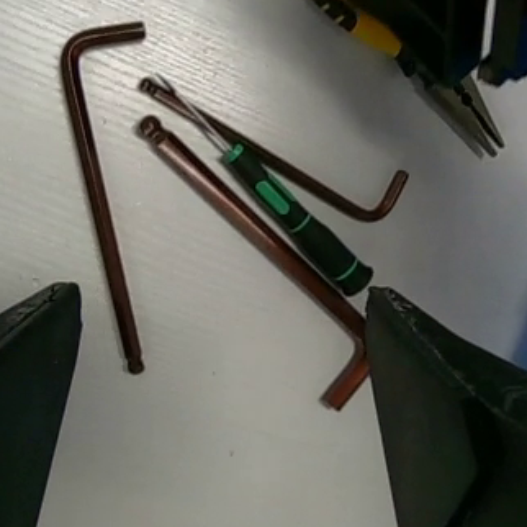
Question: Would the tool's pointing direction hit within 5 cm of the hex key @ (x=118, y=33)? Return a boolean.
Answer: false

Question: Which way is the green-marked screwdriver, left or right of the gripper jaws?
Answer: right

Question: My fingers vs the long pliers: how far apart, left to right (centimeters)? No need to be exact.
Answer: right 12 cm

